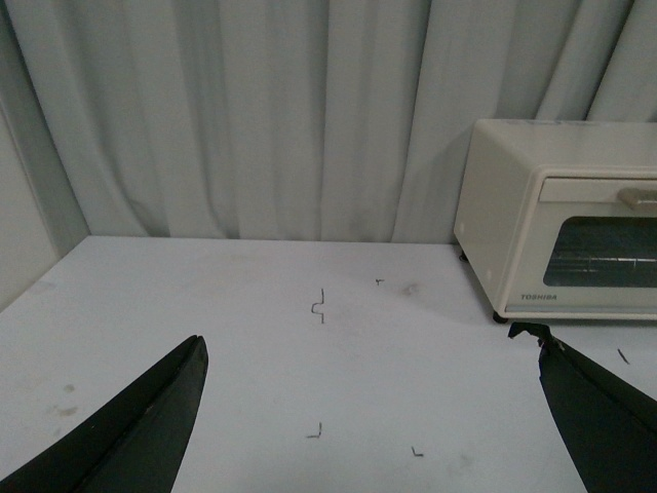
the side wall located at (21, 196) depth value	0.53 m
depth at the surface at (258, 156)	0.56 m
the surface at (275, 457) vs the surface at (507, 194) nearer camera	the surface at (275, 457)
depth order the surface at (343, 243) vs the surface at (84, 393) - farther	the surface at (343, 243)
